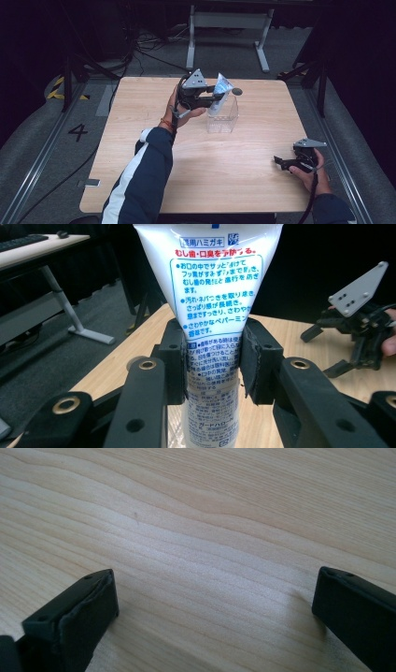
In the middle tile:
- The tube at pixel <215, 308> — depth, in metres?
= 0.089
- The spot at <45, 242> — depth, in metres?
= 0.955
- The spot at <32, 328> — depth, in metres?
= 1.524
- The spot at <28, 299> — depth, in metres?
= 1.365
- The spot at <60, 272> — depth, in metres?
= 1.673
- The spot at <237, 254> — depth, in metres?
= 0.082
